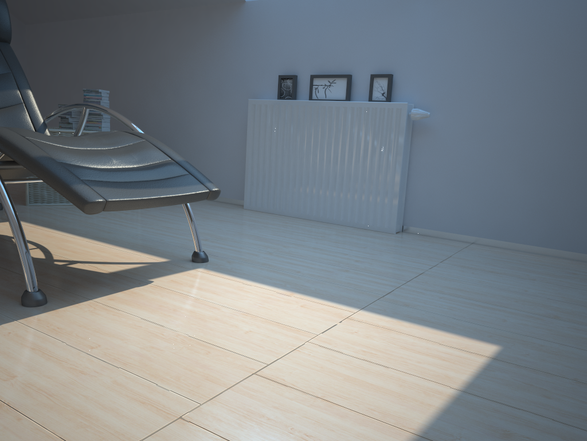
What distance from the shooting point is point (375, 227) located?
322 cm

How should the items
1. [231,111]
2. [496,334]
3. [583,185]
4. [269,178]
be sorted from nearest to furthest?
[496,334]
[583,185]
[269,178]
[231,111]

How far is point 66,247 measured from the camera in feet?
7.75

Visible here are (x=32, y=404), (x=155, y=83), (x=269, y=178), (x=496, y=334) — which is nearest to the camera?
(x=32, y=404)

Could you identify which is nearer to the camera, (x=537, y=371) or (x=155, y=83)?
(x=537, y=371)

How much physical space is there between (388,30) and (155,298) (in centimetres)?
228

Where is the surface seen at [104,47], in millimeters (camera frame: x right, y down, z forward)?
(-1723, -1566, 4623)

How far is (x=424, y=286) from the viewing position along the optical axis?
6.80ft

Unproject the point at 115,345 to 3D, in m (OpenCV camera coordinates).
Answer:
(-0.48, 0.33, 1.36)

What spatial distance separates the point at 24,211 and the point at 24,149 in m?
1.73

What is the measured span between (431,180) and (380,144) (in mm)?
383

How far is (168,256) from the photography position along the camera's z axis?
230 cm

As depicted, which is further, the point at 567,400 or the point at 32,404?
the point at 567,400

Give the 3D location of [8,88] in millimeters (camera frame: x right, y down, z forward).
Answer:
(-1483, -687, 2644)

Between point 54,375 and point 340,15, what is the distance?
286 centimetres

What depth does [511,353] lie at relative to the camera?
1.47m

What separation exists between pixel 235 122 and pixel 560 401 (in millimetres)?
3127

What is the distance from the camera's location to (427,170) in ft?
10.3

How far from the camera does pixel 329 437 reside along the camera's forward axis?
1.01 meters

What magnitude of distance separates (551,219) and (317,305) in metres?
1.69

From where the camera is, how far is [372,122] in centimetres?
316

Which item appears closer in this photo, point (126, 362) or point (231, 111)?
point (126, 362)

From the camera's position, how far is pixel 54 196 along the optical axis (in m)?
3.45
